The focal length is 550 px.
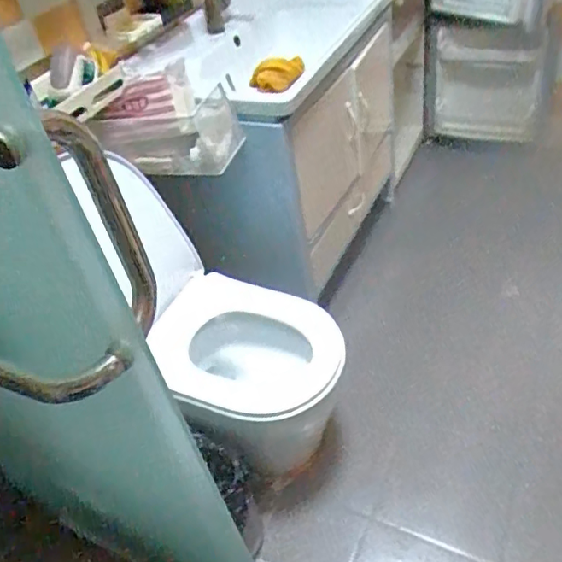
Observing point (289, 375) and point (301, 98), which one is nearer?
point (301, 98)

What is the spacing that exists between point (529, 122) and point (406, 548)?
1.735 m

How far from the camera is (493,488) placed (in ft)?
4.430

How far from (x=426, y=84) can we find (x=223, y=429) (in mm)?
1805

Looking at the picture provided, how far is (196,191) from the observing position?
1328 millimetres

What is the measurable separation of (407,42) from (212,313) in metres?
1.438

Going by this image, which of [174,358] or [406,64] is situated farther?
[406,64]

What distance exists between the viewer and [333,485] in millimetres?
1397

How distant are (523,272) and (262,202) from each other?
4.274 feet

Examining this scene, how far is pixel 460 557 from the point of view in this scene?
1229mm

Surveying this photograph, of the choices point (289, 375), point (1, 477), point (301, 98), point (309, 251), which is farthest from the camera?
point (309, 251)

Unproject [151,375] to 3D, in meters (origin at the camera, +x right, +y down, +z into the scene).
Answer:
(-0.136, 0.100, 0.580)

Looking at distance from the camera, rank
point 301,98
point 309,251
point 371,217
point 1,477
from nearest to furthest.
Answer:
point 1,477 → point 301,98 → point 309,251 → point 371,217

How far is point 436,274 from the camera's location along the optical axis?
6.636 feet

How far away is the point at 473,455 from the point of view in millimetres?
1412

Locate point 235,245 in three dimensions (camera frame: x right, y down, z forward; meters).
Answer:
(-0.127, -0.098, 1.527)

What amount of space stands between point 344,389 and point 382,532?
366mm

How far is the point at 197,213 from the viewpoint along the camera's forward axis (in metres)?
1.396

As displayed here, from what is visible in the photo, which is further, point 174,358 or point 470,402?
point 470,402

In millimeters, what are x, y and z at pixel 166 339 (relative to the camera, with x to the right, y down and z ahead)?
(-286, 147, 1380)

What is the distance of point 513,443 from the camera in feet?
4.720

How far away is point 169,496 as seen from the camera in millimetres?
703

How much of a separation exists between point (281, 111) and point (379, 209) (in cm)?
103.7
